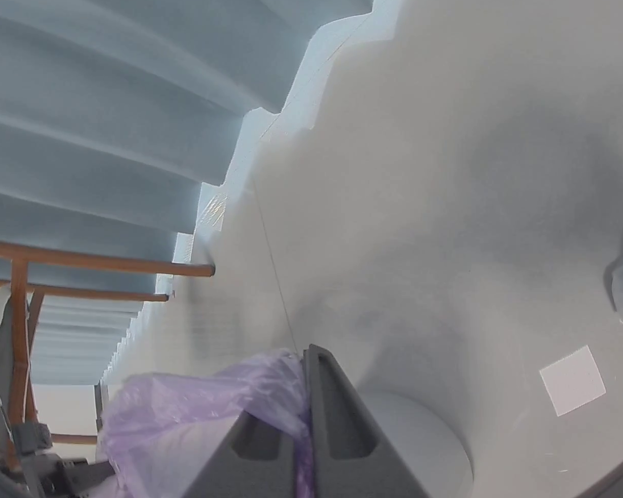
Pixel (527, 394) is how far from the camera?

16.8 centimetres

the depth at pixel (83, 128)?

30.1 centimetres

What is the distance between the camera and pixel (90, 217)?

50.2 centimetres

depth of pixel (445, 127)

23.6 centimetres

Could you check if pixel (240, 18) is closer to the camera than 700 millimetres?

yes

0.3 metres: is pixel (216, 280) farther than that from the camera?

yes

